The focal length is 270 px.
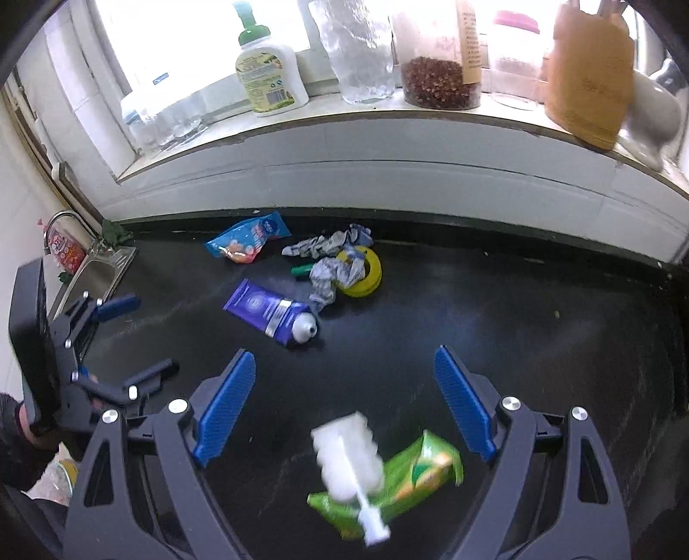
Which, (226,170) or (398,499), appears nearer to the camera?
(398,499)

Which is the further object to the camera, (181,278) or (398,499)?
(181,278)

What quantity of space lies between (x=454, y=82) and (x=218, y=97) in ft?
1.14

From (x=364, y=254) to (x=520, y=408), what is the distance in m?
0.24

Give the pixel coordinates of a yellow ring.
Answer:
[364, 271]

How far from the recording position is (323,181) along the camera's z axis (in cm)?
31.2

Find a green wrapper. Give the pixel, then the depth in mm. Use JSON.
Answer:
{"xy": [412, 478], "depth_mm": 153}

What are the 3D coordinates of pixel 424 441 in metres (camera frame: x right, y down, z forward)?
(0.062, 0.126, 0.176)

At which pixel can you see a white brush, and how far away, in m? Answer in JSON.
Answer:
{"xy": [350, 459], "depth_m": 0.176}

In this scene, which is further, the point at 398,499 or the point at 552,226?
the point at 552,226

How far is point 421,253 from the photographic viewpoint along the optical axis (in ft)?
1.07

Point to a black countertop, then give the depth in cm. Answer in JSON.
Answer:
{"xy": [516, 309], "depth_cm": 25.6}

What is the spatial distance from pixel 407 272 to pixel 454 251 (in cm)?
7.1

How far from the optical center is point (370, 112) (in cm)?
22.0

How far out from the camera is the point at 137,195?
17.24 inches

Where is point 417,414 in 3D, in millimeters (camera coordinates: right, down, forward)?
(69, 127, 224)

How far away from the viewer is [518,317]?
251 mm

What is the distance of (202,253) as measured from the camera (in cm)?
42.3

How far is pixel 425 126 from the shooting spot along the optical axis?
0.701ft

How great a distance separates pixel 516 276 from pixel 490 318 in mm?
72

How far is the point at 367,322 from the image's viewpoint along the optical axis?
290 millimetres
